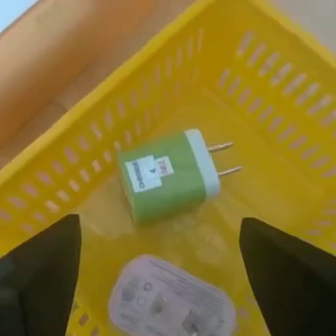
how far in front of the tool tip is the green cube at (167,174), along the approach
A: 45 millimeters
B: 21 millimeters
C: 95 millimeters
A: 45 millimeters
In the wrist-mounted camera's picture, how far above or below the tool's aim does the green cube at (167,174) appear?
Up 6 millimeters
